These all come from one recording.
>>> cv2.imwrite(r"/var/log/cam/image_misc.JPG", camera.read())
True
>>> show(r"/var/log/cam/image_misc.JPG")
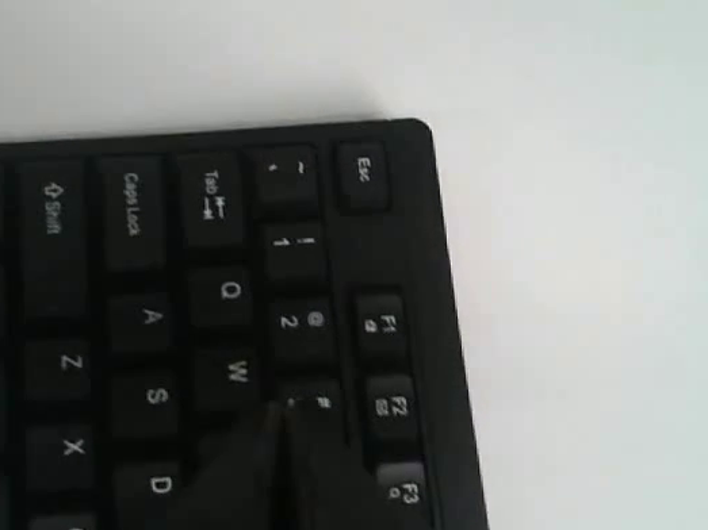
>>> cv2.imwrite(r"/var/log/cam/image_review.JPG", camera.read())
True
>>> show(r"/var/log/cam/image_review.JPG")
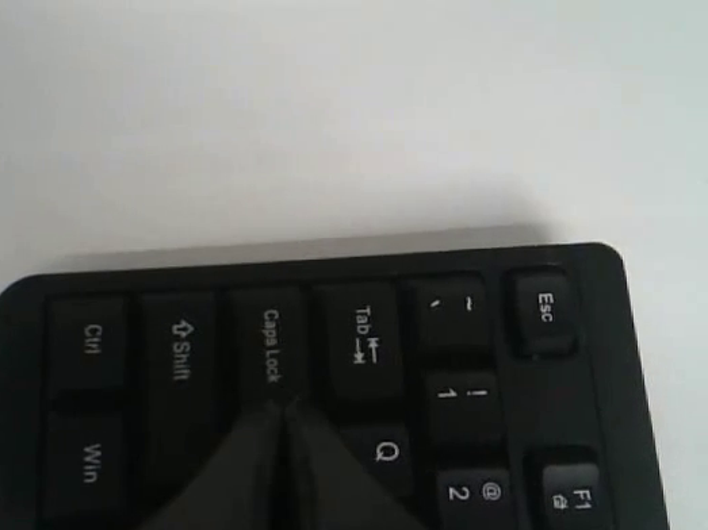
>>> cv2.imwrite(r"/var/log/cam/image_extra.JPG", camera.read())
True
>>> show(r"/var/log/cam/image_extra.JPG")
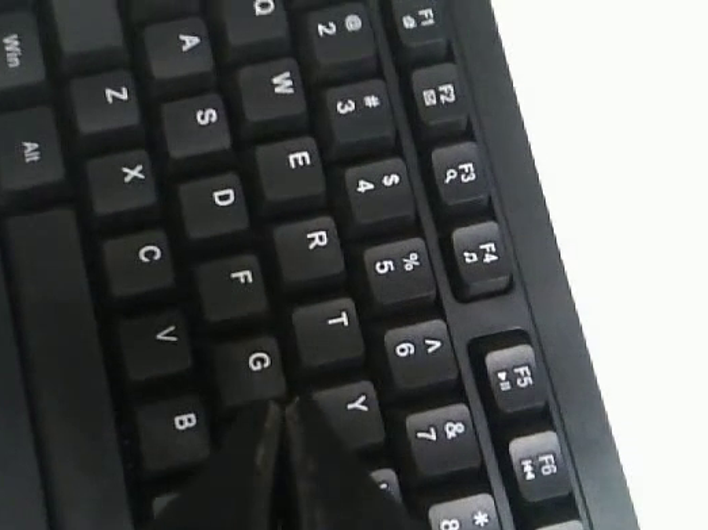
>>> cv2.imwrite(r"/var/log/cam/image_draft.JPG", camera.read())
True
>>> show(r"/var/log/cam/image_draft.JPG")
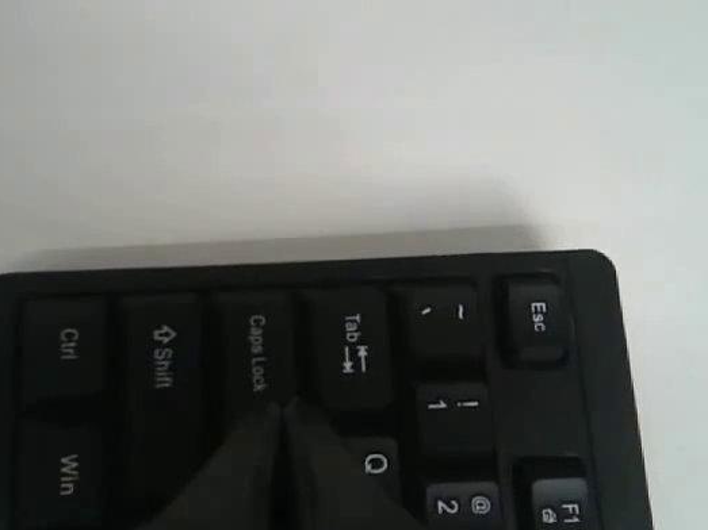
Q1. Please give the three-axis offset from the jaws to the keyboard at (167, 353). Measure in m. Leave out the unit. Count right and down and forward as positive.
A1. [-0.022, -0.017, 0.019]

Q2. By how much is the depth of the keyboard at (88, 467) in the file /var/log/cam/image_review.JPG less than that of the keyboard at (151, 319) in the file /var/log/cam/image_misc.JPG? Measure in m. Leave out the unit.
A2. 0.023

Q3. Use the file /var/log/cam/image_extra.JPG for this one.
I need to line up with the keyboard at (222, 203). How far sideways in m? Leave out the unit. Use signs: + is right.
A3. -0.013

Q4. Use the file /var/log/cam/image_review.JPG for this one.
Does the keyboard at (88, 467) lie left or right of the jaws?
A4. left

